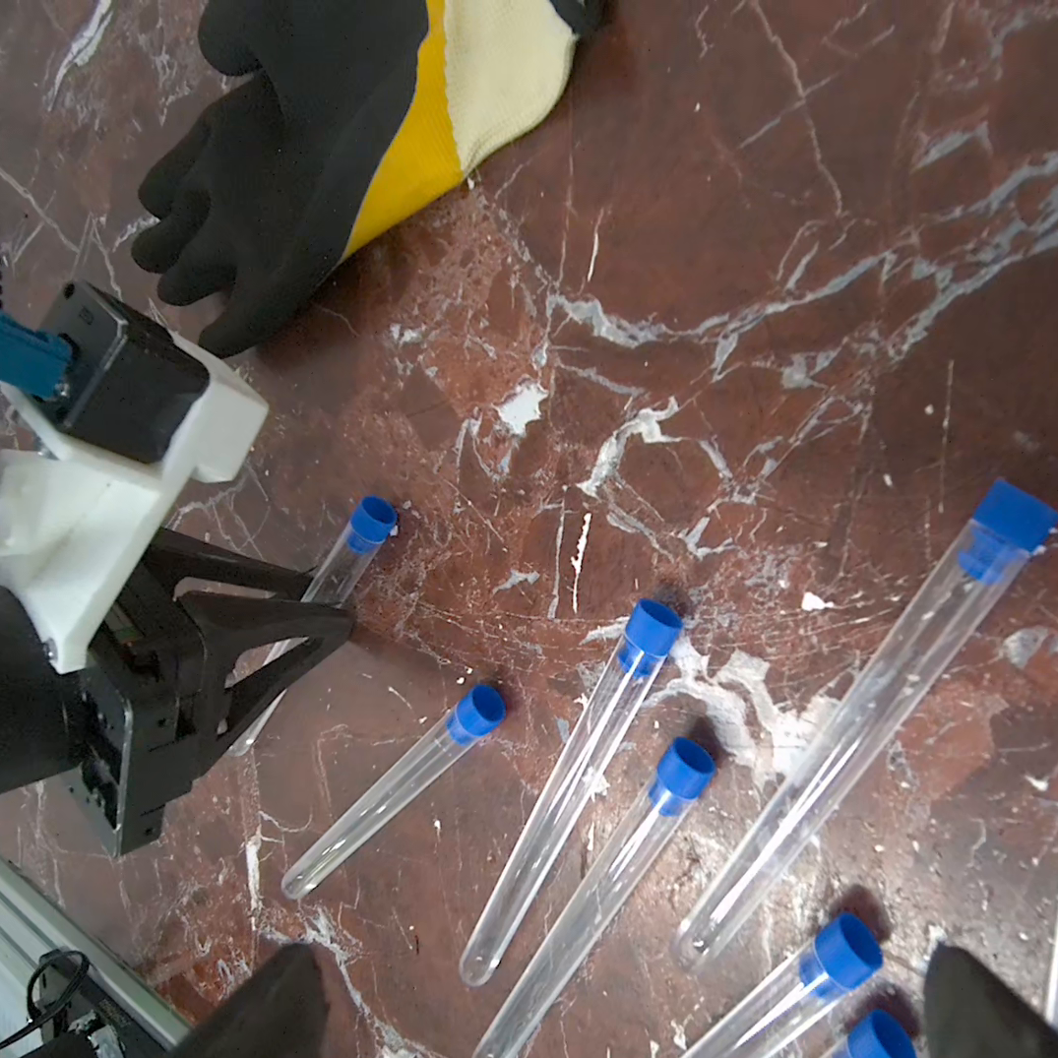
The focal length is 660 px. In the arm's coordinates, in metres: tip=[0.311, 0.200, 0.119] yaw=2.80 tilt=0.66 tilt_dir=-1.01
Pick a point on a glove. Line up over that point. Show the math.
Glove: at (387, 92)
Spot straight below the gripper: (815, 768)
Offset right in the picture ≈ -0.146 m
Offset up in the picture ≈ 0.200 m
Picture right, in the arm's axes = (cos(yaw), sin(yaw)) = (cos(2.80), sin(2.80)) = (-0.942, 0.335)
Picture up, in the arm's axes = (-sin(yaw), cos(yaw)) = (-0.335, -0.942)
Move = offset right × picture right + offset up × picture up = -0.146 × (-0.942, 0.335) + 0.200 × (-0.335, -0.942) = (0.071, -0.237) m
New position = tip + move = (0.311, 0.200) + (0.071, -0.237) = (0.382, -0.037) m
Length of the move = √(0.071² + (-0.237)²) = 0.247 m
Lined up before the move (within 0.02 m)? 0.247 ≥ 0.02, so no
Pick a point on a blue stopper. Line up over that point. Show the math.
Blue stopper: at (478, 711)
Spot straight below the gripper: (815, 768)
Offset right in the picture ≈ -0.118 m
Offset up in the picture ≈ 0.001 m
Picture right, in the arm's axes = (cos(yaw), sin(yaw)) = (cos(2.80), sin(2.80)) = (-0.942, 0.335)
Picture up, in the arm's axes = (-sin(yaw), cos(yaw)) = (-0.335, -0.942)
Move = offset right × picture right + offset up × picture up = -0.118 × (-0.942, 0.335) + 0.001 × (-0.335, -0.942) = (0.111, -0.040) m
New position = tip + move = (0.311, 0.200) + (0.111, -0.040) = (0.422, 0.160) m
Length of the move = √(0.111² + (-0.040)²) = 0.118 m
Lined up before the move (within 0.02 m)? 0.118 ≥ 0.02, so no
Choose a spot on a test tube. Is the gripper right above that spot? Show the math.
Test tube: at (1010, 527)
Spot straight below the gripper: (815, 768)
Offset right in the picture ≈ 0.043 m
Offset up in the picture ≈ 0.061 m
Picture right, in the arm's axes = (cos(yaw), sin(yaw)) = (cos(2.80), sin(2.80)) = (-0.942, 0.335)
Picture up, in the arm's axes = (-sin(yaw), cos(yaw)) = (-0.335, -0.942)
Move = offset right × picture right + offset up × picture up = 0.043 × (-0.942, 0.335) + 0.061 × (-0.335, -0.942) = (-0.061, -0.043) m
New position = tip + move = (0.311, 0.200) + (-0.061, -0.043) = (0.250, 0.157) m
Length of the move = √((-0.061)² + (-0.043)²) = 0.075 m
Lined up (within 0.02 m)? 0.075 ≥ 0.02, so no
